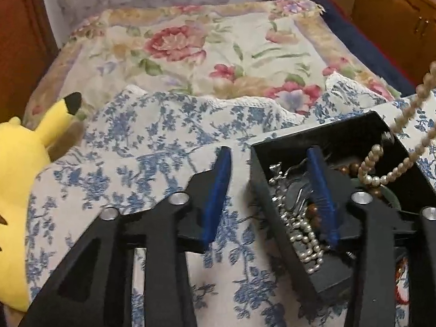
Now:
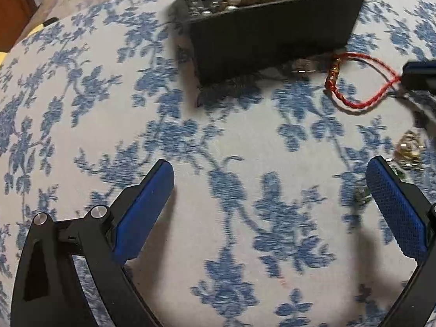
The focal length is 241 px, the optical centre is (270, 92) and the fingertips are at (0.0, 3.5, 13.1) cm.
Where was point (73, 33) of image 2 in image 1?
[128, 199]
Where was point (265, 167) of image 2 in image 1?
out of view
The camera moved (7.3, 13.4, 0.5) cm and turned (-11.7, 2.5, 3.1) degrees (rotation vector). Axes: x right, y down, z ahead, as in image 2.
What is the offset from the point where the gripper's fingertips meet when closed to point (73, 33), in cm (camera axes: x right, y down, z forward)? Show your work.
Same point in image 1: (128, 199)
Lens distortion: too large to triangulate
Depth by eye ≈ 18.9 cm
Right of the camera ≈ -21.2 cm
Down from the camera ≈ -6.4 cm
From the fingertips = (right, down, depth) - fingertips = (-21.2, -6.4, 18.9) - (0.0, 3.5, 13.1) = (-21.2, -9.9, 5.8) cm
If I closed now, would that point be between the fingertips? no
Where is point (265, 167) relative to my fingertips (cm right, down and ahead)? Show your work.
Same point in image 1: out of view, so can't triangulate
Depth by eye ≈ 13.2 cm
Right of the camera = (x - centre x) * depth / focal length = (265 - 270) * 13.2 / 241 = -0.3 cm
Down from the camera = (y - centre y) * depth / focal length = (167 - 92) * 13.2 / 241 = 4.1 cm
From the fingertips = (right, down, depth) - fingertips = (-0.3, 4.1, 13.2) - (0.0, 3.5, 13.1) = (-0.3, 0.6, 0.1) cm
If I closed now, would that point be between the fingertips? yes
